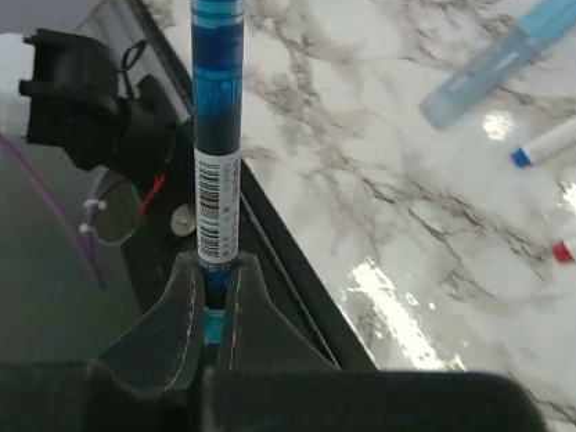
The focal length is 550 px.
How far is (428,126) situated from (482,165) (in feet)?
0.154

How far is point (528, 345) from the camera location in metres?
0.295

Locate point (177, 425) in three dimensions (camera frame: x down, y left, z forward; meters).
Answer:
(0.020, 0.011, 0.052)

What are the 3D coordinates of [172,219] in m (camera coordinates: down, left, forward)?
(0.003, 0.101, 0.467)

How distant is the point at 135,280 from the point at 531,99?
0.339 meters

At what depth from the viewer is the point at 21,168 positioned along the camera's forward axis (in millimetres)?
652

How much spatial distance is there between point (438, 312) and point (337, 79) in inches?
7.57

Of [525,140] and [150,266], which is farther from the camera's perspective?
[150,266]

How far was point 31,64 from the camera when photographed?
0.373 metres

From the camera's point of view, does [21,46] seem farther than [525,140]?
Yes

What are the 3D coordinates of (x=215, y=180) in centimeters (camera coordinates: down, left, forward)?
(-0.7, 1.5, 11.3)

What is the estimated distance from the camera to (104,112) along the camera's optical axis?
1.295 feet

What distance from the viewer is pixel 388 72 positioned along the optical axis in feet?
1.294

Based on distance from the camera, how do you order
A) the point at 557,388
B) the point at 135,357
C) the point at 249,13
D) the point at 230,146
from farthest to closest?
the point at 249,13
the point at 557,388
the point at 230,146
the point at 135,357

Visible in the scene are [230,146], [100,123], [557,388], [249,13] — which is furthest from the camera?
[249,13]

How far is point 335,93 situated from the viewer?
1.364ft

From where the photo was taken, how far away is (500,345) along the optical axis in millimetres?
303

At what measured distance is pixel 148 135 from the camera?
45.3cm

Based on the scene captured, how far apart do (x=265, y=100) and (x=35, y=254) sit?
1.041 feet

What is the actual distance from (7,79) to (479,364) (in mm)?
352

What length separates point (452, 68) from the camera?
36.7 cm

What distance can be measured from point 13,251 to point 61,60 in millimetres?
309

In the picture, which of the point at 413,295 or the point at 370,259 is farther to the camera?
the point at 370,259
